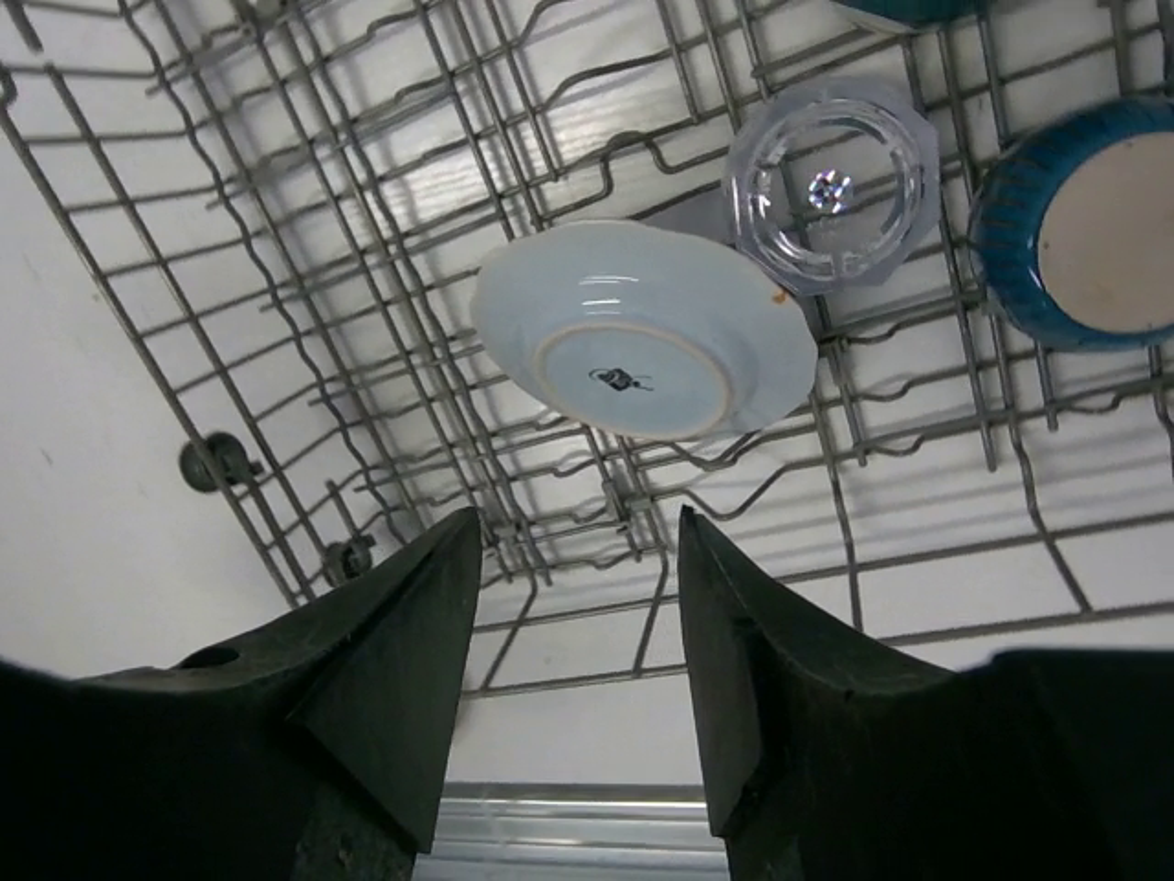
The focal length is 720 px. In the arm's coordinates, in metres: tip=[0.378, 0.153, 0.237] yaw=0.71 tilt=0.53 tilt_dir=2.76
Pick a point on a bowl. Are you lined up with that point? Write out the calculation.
Bowl: at (1074, 215)
Spot straight below the gripper: (687, 345)
Offset right in the image ≈ 0.122 m
Offset up in the image ≈ 0.050 m
Image right, in the arm's axes = (cos(yaw), sin(yaw)) = (cos(0.71), sin(0.71)) = (0.758, 0.652)
Image up, in the arm's axes = (-sin(yaw), cos(yaw)) = (-0.652, 0.758)
Move = offset right * image right + offset up * image up = 0.122 * (0.758, 0.652) + 0.050 * (-0.652, 0.758) = (0.060, 0.117) m
Target = tip + move = (0.378, 0.153) + (0.060, 0.117) = (0.438, 0.270) m
Distance to move = sqrt(0.060^2 + 0.117^2) = 0.131 m
Lined up (within 0.02 m)? 0.131 >= 0.02, so no
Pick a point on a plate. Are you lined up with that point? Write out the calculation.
Plate: at (646, 331)
Spot straight below the gripper: (687, 345)
Offset right in the image ≈ -0.015 m
Offset up in the image ≈ 0.005 m
Image right, in the arm's axes = (cos(yaw), sin(yaw)) = (cos(0.71), sin(0.71)) = (0.758, 0.652)
Image up, in the arm's axes = (-sin(yaw), cos(yaw)) = (-0.652, 0.758)
Move = offset right * image right + offset up * image up = -0.015 * (0.758, 0.652) + 0.005 * (-0.652, 0.758) = (-0.015, -0.006) m
Target = tip + move = (0.378, 0.153) + (-0.015, -0.006) = (0.363, 0.147) m
Distance to move = sqrt((-0.015)^2 + (-0.006)^2) = 0.016 m
Lined up (within 0.02 m)? 0.016 < 0.02, so yes
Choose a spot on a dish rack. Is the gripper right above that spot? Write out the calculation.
Dish rack: at (279, 182)
Spot straight below the gripper: (687, 345)
Offset right in the image ≈ -0.226 m
Offset up in the image ≈ 0.050 m
Image right, in the arm's axes = (cos(yaw), sin(yaw)) = (cos(0.71), sin(0.71)) = (0.758, 0.652)
Image up, in the arm's axes = (-sin(yaw), cos(yaw)) = (-0.652, 0.758)
Move = offset right * image right + offset up * image up = -0.226 * (0.758, 0.652) + 0.050 * (-0.652, 0.758) = (-0.204, -0.109) m
Target = tip + move = (0.378, 0.153) + (-0.204, -0.109) = (0.174, 0.044) m
Distance to move = sqrt((-0.204)^2 + (-0.109)^2) = 0.231 m
Lined up (within 0.02 m)? 0.231 >= 0.02, so no
